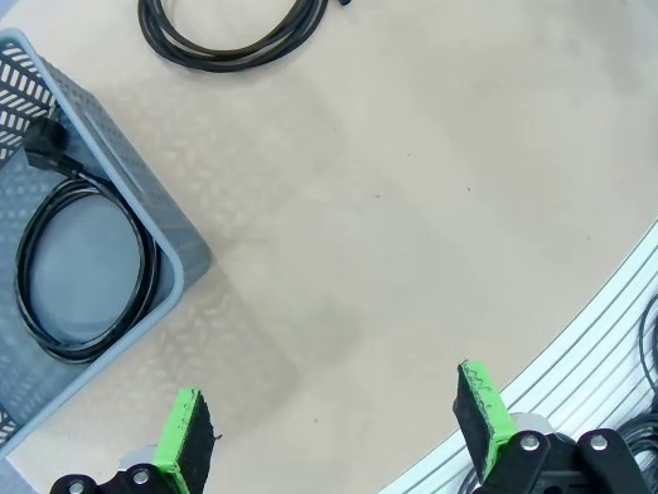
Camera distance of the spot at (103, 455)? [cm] 37.4 cm
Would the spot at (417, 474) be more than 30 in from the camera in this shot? No
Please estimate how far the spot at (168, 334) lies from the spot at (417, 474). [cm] 37.9 cm
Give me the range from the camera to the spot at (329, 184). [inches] 14.4 in
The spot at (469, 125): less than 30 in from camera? Yes
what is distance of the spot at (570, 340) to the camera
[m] 0.542 m
